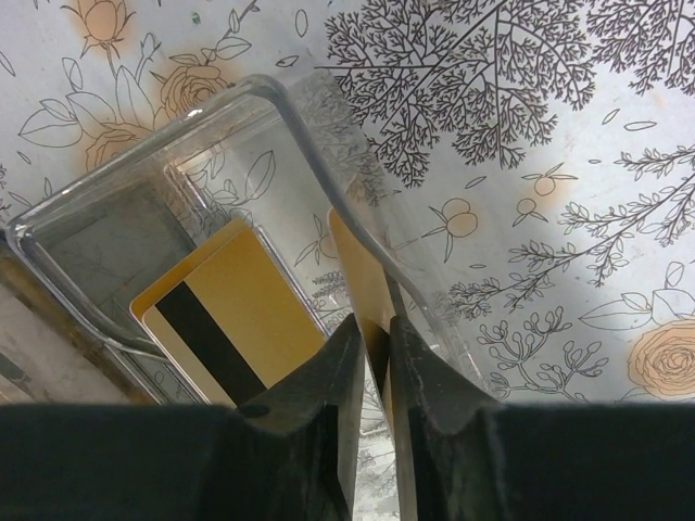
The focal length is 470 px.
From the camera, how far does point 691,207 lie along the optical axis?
0.148 m

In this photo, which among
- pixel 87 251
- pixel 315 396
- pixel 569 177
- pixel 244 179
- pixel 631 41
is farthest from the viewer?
pixel 87 251

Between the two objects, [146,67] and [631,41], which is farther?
[146,67]

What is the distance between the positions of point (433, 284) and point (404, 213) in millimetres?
31

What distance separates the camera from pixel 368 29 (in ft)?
0.467

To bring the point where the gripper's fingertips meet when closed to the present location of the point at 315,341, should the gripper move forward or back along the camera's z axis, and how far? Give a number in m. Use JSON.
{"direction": "forward", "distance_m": 0.043}

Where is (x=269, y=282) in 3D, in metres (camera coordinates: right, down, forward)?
(-0.029, 0.008, 0.179)

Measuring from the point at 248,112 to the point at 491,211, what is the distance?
8.9cm

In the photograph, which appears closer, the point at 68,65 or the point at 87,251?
the point at 68,65

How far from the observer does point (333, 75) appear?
150mm

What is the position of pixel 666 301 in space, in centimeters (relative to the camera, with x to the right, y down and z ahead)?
(11.8, 1.5, 16.4)

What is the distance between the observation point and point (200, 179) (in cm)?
17.5

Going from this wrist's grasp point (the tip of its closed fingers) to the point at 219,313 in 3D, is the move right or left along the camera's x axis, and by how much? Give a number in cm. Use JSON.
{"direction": "left", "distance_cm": 5.2}

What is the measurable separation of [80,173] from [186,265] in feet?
0.218

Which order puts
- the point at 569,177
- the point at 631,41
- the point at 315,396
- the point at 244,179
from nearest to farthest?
the point at 315,396
the point at 631,41
the point at 569,177
the point at 244,179

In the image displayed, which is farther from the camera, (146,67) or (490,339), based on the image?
(490,339)

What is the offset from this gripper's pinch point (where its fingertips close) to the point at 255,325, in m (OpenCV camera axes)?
(-0.042, 0.003, 0.021)

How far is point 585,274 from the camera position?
16.5cm

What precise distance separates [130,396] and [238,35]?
174mm

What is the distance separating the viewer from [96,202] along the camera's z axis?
184 millimetres

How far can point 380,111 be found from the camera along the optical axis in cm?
15.3

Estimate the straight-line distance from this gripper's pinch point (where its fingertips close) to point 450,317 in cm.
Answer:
4.7

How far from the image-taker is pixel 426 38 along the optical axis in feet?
0.460

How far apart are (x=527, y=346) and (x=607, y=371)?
0.035 metres

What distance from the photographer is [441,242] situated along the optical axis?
0.170 meters

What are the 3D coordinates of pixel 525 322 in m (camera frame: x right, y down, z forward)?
(0.070, 0.024, 0.179)
